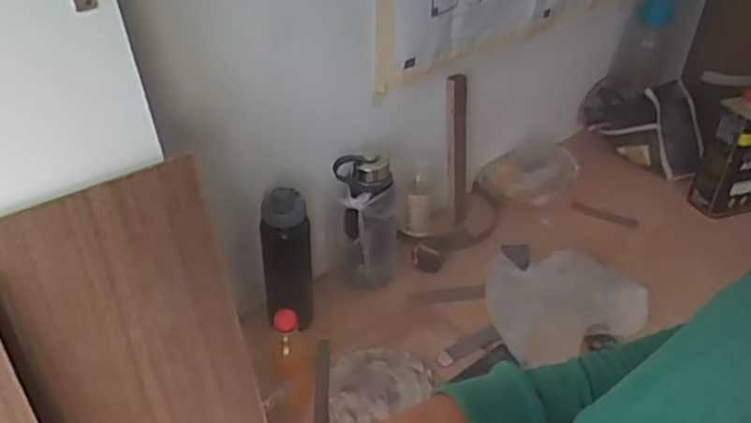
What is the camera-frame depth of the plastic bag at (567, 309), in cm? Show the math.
Edge pixels: (486, 305), (649, 305)
Real size parallel to the image plane ≈ 27.7 cm
Size in pixels = 649 - 486 = 163 px
Focal length ≈ 640 px
Distance = focal length × real size / size in pixels = 640 × 27.7 / 163 = 108.8 cm
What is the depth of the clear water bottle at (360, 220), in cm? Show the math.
Edge pixels: (360, 154), (379, 287)
Real size parallel to the image plane ≈ 23.1 cm
Size in pixels = √((379 - 360)² + (287 - 154)²) = 134 px
Distance = focal length × real size / size in pixels = 640 × 23.1 / 134 = 110.3 cm
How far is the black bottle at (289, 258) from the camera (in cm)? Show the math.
Edge pixels: (293, 188), (298, 328)
Real size parallel to the image plane ≈ 22.5 cm
Size in pixels = √((298 - 293)² + (328 - 188)²) = 140 px
Distance = focal length × real size / size in pixels = 640 × 22.5 / 140 = 102.9 cm
